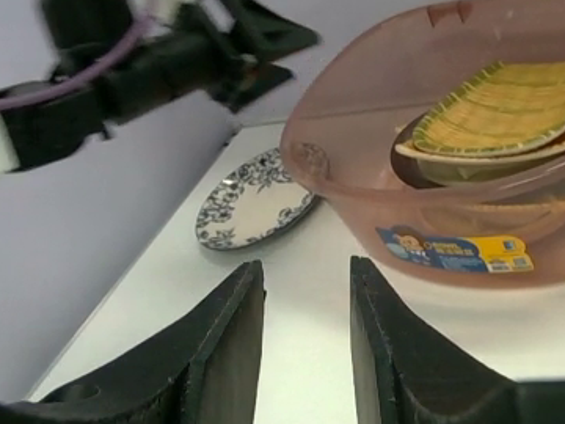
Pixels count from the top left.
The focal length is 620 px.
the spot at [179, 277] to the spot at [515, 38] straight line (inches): 21.2
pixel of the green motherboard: Not found
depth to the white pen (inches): Not in view
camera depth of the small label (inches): 20.8
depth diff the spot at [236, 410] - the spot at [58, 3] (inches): -14.9
